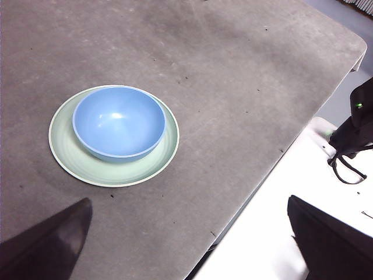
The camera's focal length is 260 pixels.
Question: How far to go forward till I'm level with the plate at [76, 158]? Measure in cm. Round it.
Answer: 27

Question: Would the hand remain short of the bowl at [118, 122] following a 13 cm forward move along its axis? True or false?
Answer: true

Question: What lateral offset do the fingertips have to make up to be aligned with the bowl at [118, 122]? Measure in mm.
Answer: left 127

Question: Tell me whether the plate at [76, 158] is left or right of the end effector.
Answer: left

